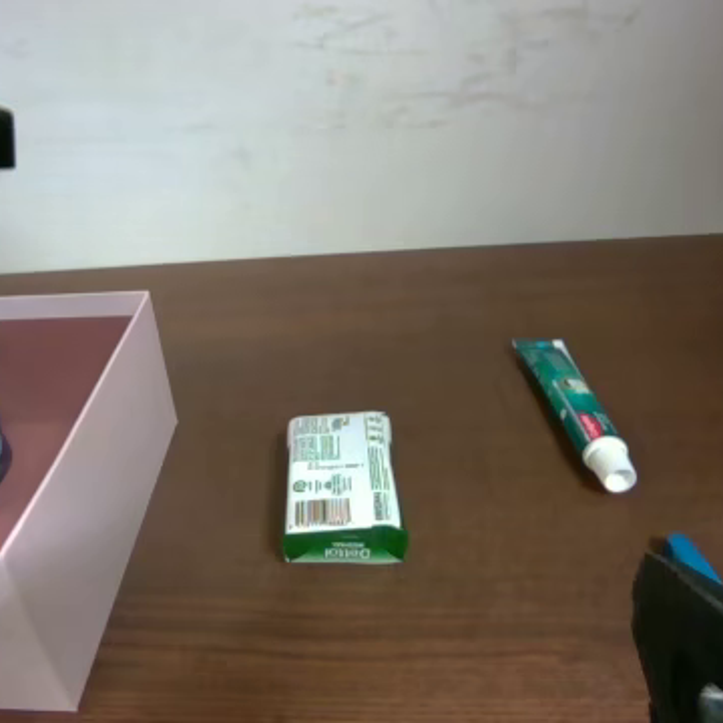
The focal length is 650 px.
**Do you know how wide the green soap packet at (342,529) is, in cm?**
5.1cm

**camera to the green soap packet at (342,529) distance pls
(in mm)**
291mm

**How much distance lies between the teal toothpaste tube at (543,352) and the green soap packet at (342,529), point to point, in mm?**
207mm

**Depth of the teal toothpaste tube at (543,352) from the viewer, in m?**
0.420m

